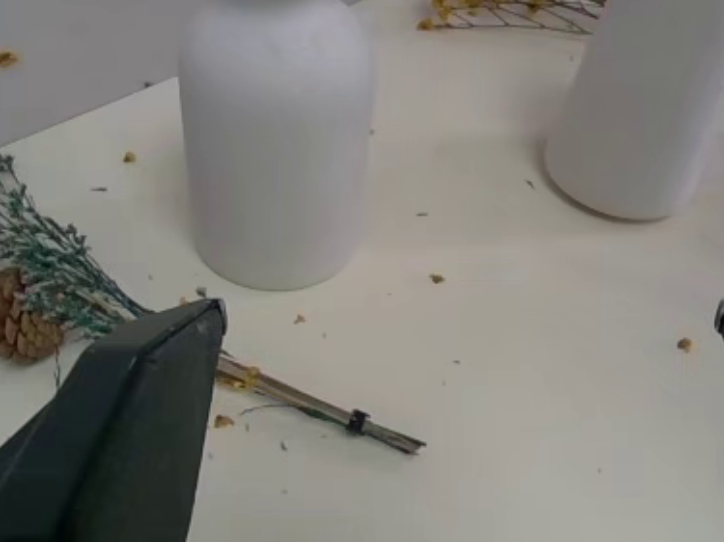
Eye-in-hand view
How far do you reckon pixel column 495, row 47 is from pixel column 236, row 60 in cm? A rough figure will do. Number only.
28
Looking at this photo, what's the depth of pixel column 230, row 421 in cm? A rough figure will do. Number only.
29
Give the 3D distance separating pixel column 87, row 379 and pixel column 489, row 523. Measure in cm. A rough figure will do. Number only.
22
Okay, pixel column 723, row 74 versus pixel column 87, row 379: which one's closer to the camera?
pixel column 87, row 379
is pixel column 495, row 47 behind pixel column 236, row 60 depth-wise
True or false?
True.
